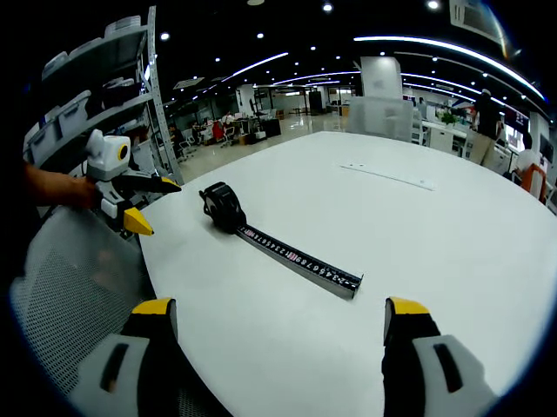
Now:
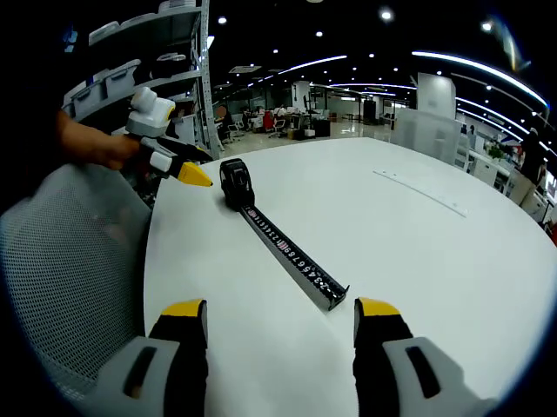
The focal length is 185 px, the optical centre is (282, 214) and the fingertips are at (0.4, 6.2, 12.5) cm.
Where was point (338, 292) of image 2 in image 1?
[355, 281]
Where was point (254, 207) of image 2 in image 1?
[248, 226]
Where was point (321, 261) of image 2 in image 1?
[329, 261]
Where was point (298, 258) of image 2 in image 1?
[311, 264]
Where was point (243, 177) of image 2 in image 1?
[232, 200]
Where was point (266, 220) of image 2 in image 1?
[266, 236]
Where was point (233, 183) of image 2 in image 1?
[224, 208]
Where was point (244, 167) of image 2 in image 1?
[230, 190]
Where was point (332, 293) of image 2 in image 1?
[350, 284]
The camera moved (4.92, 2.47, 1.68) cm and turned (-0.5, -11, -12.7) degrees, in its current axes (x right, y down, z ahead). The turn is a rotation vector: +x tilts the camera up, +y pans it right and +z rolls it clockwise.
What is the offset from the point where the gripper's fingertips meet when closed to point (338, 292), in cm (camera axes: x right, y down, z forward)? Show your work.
In image 1: (355, 281)
Lens distortion: small
Corrected for the turn = (355, 281) rotated by (0.5, 11, 12.7) degrees = (381, 305)
Parallax in x = 381 - 338 = 43 px
Pixels from centre = 381 - 282 = 99 px
Depth = (focal length * move right - pixels from centre * move ahead) / parallax = (185 * 4.92 - 99 * 1.68) / 43 = (910.2 - 166.32) / 43 = 743.88 / 43 = 17.3 cm
Right of the camera ~ 5.9 cm
Down from the camera ~ 8.1 cm
Offset = (right, down, depth) - fingertips = (5.9, 8.1, 17.3) - (0.4, 6.2, 12.5) = (5.5, 1.9, 4.8) cm
If I closed now, would that point be between the fingertips? no
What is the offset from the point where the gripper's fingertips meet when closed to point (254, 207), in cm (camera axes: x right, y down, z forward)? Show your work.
In image 1: (248, 226)
Lens distortion: small
Corrected for the turn = (248, 226) rotated by (0.5, 11, 12.7) degrees = (282, 220)
Parallax in x = 282 - 254 = 28 px
Pixels from centre = 282 - 282 = 0 px
Depth = (focal length * move right - pixels from centre * move ahead) / parallax = (185 * 4.92 - 0 * 1.68) / 28 = (910.2 - 0) / 28 = 910.2 / 28 = 32.5 cm
Right of the camera = (x - centre x) * depth / focal length = (254 - 282) * 32.5 / 185 = -4.9 cm
Down from the camera = (y - centre y) * depth / focal length = (207 - 214) * 32.5 / 185 = -1.2 cm
Offset = (right, down, depth) - fingertips = (-4.9, -1.2, 32.5) - (0.4, 6.2, 12.5) = (-5.3, -7.4, 20.0) cm
If I closed now, would that point be between the fingertips? no
